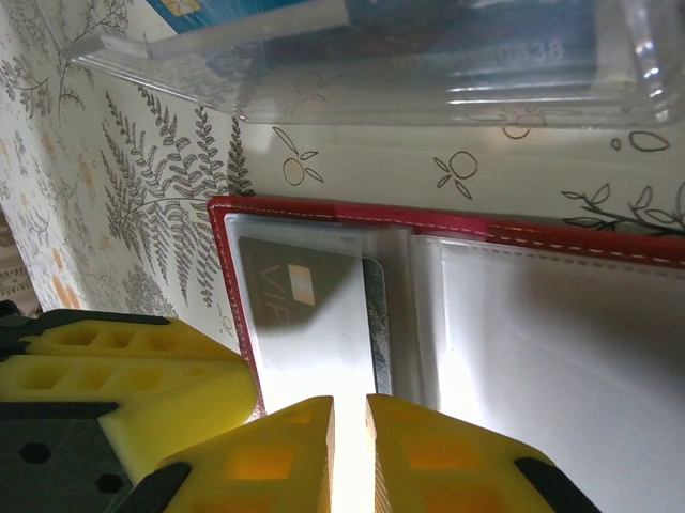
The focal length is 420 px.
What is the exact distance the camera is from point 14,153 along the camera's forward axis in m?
0.341

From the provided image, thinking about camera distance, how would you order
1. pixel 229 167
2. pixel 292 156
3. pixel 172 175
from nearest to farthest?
pixel 292 156
pixel 229 167
pixel 172 175

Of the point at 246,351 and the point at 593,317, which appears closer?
the point at 593,317

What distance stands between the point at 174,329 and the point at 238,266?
0.028 m

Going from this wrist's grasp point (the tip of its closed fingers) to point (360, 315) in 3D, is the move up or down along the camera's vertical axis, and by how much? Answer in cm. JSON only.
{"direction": "up", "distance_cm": 2.1}

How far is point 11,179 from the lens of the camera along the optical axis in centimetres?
38.4

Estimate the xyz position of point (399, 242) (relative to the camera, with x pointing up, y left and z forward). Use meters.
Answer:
(0.003, -0.012, 0.093)

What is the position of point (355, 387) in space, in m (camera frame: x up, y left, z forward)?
(-0.036, -0.003, 0.115)

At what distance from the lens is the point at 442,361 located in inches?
4.00

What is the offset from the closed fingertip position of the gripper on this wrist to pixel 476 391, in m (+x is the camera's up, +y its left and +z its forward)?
(0.003, -0.030, 0.005)

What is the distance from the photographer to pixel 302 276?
0.112 m

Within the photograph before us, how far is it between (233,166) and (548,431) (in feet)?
0.380

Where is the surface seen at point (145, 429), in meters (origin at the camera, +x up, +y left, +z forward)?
(-0.041, 0.047, 0.098)

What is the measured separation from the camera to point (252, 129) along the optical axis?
0.412 ft

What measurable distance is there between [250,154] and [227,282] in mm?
50

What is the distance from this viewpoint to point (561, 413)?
3.44 inches

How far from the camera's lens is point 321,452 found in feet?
0.216

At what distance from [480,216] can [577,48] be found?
0.033m

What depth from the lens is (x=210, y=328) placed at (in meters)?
0.194

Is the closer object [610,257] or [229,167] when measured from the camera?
[610,257]

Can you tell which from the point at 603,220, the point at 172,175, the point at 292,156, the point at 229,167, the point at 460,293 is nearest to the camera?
the point at 603,220

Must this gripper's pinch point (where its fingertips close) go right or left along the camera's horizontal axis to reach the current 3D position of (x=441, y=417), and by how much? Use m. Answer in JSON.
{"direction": "right", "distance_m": 0.017}

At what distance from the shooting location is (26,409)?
0.092 m

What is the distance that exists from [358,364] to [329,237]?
0.116 ft

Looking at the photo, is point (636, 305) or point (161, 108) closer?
point (636, 305)

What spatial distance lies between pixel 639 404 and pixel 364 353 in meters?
0.058

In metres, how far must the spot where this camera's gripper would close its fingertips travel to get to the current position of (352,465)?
0.050
